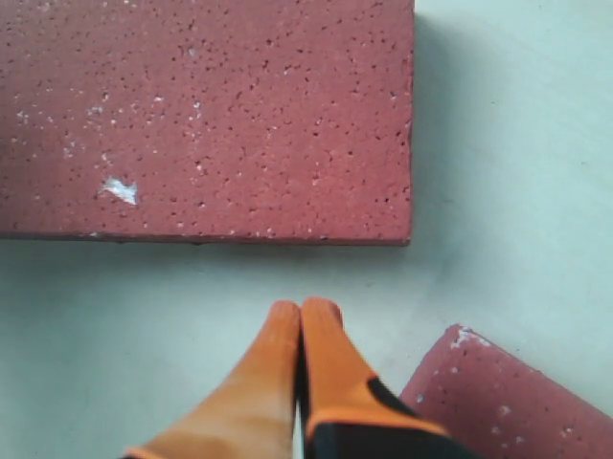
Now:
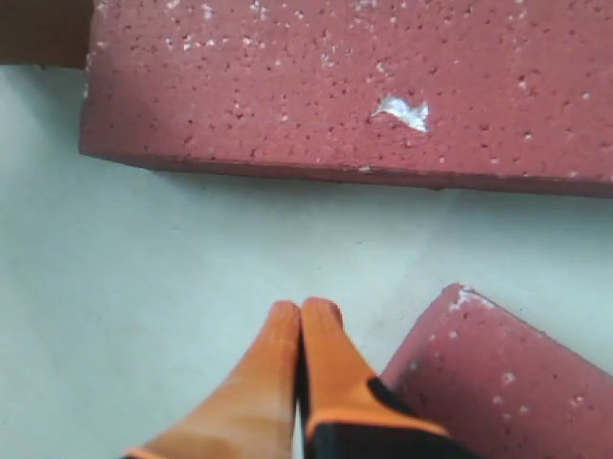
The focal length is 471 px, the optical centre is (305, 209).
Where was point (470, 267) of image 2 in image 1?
[471, 310]
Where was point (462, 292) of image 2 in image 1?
[461, 331]
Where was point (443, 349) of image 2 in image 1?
[446, 383]
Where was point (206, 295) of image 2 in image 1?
[228, 333]
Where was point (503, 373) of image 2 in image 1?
[500, 405]
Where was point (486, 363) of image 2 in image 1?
[484, 397]
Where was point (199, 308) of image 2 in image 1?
[221, 346]
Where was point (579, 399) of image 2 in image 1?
[569, 430]
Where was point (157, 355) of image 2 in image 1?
[181, 390]
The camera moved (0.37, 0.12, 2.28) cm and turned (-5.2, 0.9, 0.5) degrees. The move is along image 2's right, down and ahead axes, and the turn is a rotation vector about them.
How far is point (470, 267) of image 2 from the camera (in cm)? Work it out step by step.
Match in image 1: (471, 310)
Lens distortion: small
With the camera's turn undone = (471, 310) rotated by (5.2, -0.9, -0.5) degrees = (461, 264)
Parallax in x = 461 − 470 = -9 px, too small to triangulate
Depth ≈ 19.4 cm
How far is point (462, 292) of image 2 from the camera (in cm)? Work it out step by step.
Match in image 1: (461, 331)
Lens distortion: small
With the camera's turn undone = (461, 331) rotated by (5.2, -0.9, -0.5) degrees = (451, 285)
Parallax in x = 451 − 462 = -11 px
Pixels from centre = 451 − 305 = 146 px
Depth = (focal length × move right − pixels from centre × move ahead) ÷ parallax = (471 × 0.37 − 146 × 2.28) ÷ (-11) = (174.27 − 332.88) ÷ (-11) = -158.61 ÷ (-11) = 14.4 cm
